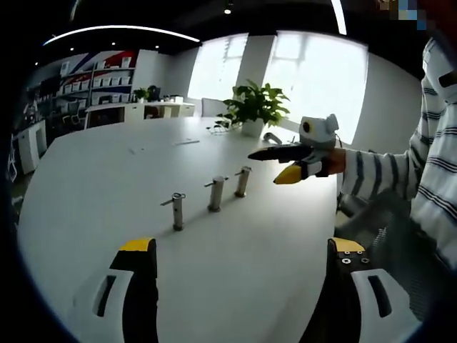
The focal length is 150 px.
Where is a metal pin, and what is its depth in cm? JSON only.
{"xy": [240, 193], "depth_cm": 32.7}
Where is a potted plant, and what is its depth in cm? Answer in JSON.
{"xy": [254, 106], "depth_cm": 83.5}
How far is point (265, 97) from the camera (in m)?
0.851
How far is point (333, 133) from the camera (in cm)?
24.8
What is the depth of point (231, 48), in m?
2.660
